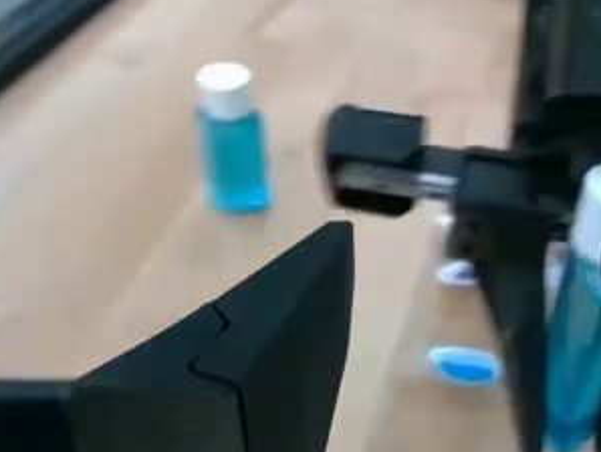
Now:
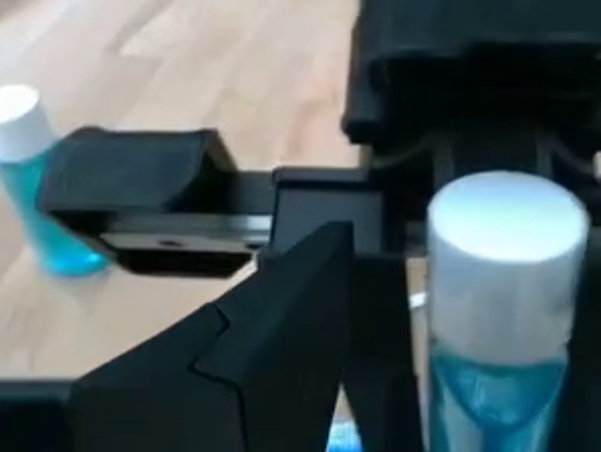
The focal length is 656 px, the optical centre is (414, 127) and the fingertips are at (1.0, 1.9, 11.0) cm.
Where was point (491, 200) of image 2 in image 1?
out of view
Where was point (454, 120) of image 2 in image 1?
[587, 131]
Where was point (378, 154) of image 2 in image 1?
[529, 145]
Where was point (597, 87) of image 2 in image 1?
out of view
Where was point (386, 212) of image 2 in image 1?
[529, 182]
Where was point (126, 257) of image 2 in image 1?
[340, 194]
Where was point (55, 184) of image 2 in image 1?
[334, 140]
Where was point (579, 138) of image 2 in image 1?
out of view
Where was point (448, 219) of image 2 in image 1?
[596, 184]
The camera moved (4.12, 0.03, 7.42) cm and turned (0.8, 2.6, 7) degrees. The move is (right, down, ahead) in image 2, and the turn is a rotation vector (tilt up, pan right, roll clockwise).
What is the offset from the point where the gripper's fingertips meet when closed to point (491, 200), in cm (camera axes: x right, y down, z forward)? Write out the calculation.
Match in image 1: out of view, so can't triangulate
Depth ≈ 9.7 cm
Right of the camera = (x - centre x) · depth / focal length = (491 - 414) · 9.7 / 656 = 1.1 cm
Down from the camera = (y - centre y) · depth / focal length = (200 - 127) · 9.7 / 656 = 1.1 cm
Offset = (right, down, depth) - fingertips = (1.1, 1.1, 9.7) - (1.0, 1.9, 11.0) = (0.1, -0.8, -1.3) cm
Between the fingers? maybe
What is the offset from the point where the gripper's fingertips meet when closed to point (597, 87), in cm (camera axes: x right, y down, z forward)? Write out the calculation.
Match in image 1: out of view, so can't triangulate
Depth ≈ 10.8 cm
Right of the camera = (x - centre x) · depth / focal length = (597 - 414) · 10.8 / 656 = 3.0 cm
Down from the camera = (y - centre y) · depth / focal length = (87 - 127) · 10.8 / 656 = -0.7 cm
Offset = (right, down, depth) - fingertips = (3.0, -0.7, 10.8) - (1.0, 1.9, 11.0) = (2.0, -2.6, -0.2) cm
Between the fingers? no
